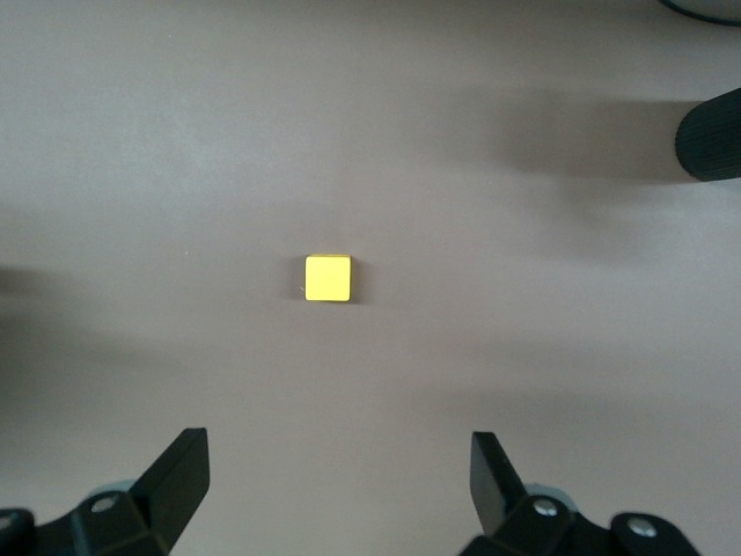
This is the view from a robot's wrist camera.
From the hand camera's perspective, the yellow block is offset from the gripper centerline by thirty millimetres up.
To center on the yellow block, the arm must translate left.
The remaining forward travel before the fingers are even with the yellow block is three hundred forty-one millimetres.
